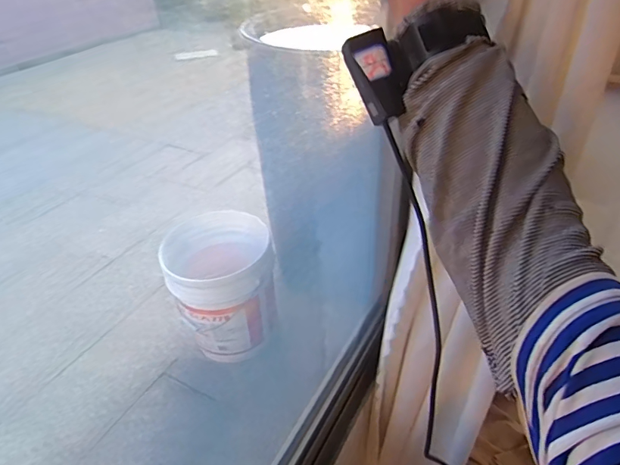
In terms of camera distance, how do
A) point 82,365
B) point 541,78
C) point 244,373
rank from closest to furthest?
point 541,78 → point 244,373 → point 82,365

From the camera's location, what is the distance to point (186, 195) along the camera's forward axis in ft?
7.294

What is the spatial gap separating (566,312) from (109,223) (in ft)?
7.200

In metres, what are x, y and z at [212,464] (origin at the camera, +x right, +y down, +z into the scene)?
(-0.259, 0.621, 1.156)

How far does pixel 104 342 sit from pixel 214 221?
597mm

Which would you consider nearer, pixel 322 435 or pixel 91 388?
pixel 322 435

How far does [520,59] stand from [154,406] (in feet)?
4.331

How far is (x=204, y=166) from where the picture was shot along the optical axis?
8.024 feet

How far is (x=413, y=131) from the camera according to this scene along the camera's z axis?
1.040 ft

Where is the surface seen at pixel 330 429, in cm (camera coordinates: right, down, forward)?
(3.7, 34.3, 73.7)

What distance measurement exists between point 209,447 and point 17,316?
0.988 m

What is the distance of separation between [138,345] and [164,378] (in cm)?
19.7

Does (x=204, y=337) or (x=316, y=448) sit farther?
(x=204, y=337)

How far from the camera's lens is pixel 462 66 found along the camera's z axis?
0.948ft

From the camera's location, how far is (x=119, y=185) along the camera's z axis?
239.9 centimetres

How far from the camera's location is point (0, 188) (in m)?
2.451

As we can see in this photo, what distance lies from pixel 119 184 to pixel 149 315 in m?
1.067

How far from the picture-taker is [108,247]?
6.452 feet

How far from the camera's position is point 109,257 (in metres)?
1.904

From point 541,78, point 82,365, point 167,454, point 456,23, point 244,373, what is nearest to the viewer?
point 456,23

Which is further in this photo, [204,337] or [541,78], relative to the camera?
[204,337]

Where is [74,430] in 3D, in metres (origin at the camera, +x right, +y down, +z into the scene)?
(-0.685, 0.579, 1.291)

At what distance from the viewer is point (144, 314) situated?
1629mm
